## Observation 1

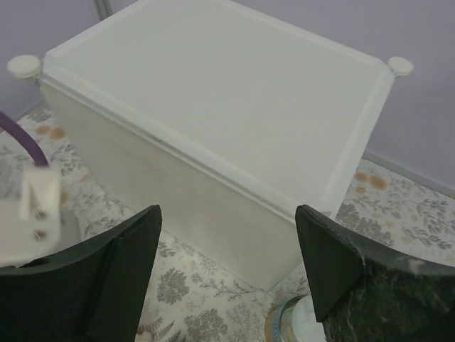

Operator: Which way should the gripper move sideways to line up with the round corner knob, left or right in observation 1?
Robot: left
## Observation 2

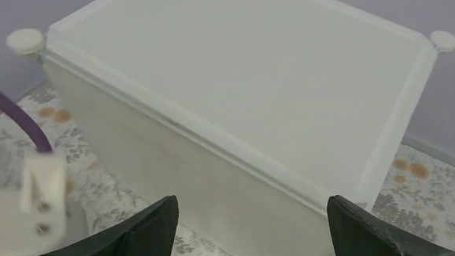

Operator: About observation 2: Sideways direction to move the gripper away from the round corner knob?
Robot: right
